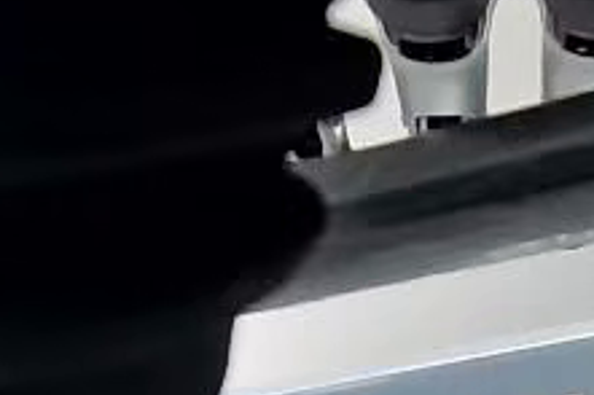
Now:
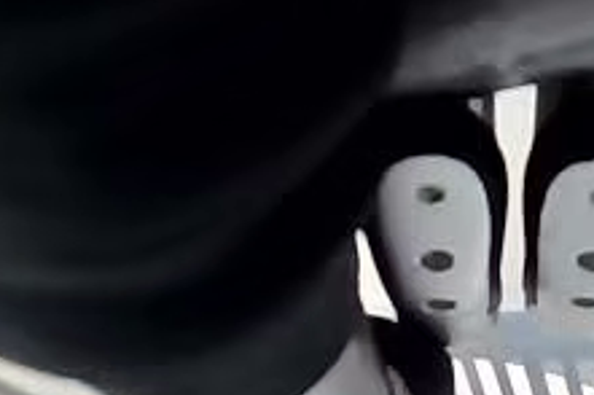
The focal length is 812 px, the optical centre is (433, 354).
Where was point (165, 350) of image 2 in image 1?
on the gripper
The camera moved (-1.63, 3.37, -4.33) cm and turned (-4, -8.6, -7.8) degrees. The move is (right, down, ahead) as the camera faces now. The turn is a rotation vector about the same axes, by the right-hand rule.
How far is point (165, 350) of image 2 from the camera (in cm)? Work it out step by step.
In image 1: it moves with the camera, so can't triangulate
Depth by eye ~ 7.1 cm
